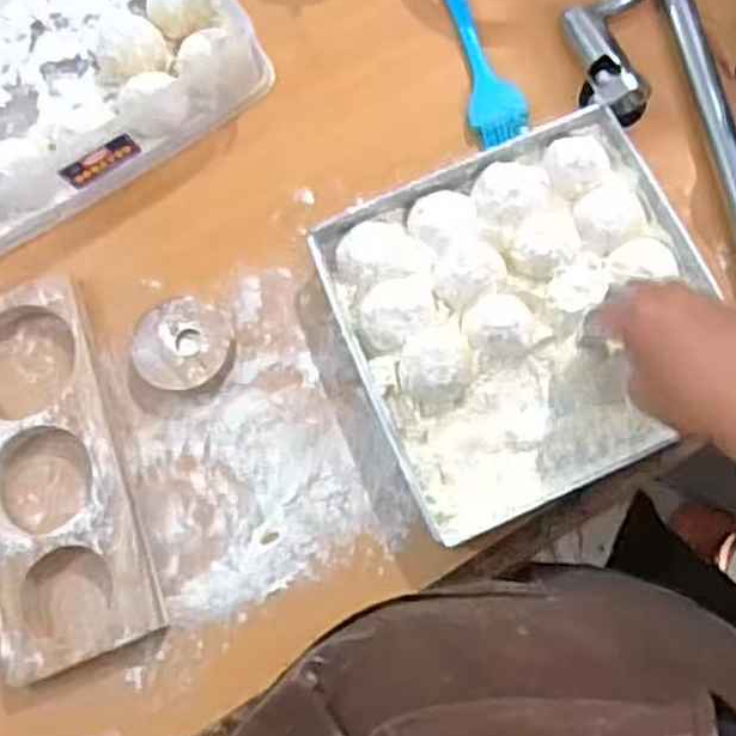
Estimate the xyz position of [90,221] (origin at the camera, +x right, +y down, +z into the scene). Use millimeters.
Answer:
(-204, -109, 667)

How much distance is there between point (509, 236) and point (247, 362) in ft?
0.651

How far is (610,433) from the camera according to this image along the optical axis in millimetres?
572

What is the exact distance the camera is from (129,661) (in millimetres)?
587

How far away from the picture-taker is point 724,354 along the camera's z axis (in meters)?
0.446

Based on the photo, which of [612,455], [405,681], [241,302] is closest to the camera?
[405,681]

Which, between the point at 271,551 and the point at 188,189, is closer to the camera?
the point at 271,551

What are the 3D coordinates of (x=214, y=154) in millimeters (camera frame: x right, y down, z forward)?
(-114, -160, 663)

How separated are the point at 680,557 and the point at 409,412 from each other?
0.714ft

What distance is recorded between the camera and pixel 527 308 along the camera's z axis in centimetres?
58.3

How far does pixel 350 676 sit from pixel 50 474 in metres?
0.322

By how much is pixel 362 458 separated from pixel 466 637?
224 millimetres

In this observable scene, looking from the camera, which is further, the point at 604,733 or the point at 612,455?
the point at 612,455

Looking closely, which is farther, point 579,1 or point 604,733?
point 579,1

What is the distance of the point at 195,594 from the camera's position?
59.1cm

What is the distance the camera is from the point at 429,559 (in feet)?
1.870

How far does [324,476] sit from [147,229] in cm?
23.5

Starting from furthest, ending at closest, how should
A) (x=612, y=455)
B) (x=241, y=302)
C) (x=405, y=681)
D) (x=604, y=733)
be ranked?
(x=241, y=302)
(x=612, y=455)
(x=405, y=681)
(x=604, y=733)

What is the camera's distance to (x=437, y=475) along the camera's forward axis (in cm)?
57.9

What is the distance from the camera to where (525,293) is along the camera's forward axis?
0.589 metres

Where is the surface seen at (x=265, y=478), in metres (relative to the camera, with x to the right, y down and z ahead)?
(-0.066, 0.071, 0.601)

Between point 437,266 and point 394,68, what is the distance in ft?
0.572

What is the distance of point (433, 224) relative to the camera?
0.592 meters
